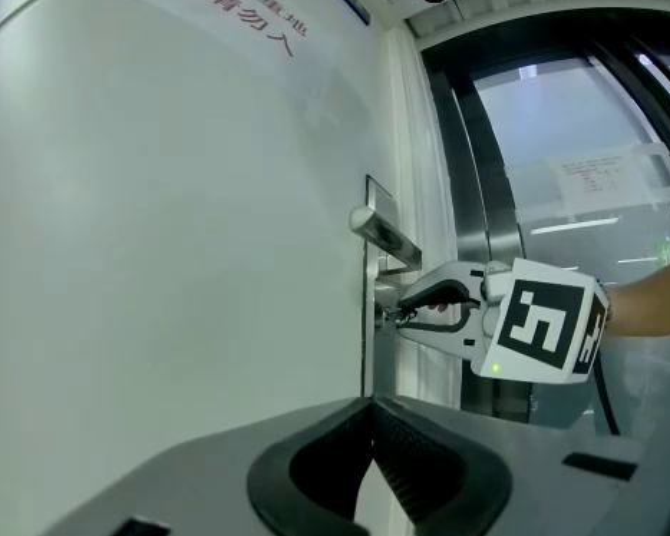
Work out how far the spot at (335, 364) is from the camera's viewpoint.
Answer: I'd estimate 8.1 inches.
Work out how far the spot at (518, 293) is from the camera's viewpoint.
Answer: I'd estimate 4.6 inches.
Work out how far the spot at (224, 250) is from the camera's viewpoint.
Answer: I'd estimate 6.0 inches.
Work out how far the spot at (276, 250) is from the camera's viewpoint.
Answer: I'd estimate 7.2 inches.
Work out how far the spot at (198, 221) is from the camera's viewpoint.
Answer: I'd estimate 5.6 inches.
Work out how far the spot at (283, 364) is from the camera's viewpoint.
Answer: I'd estimate 6.6 inches.
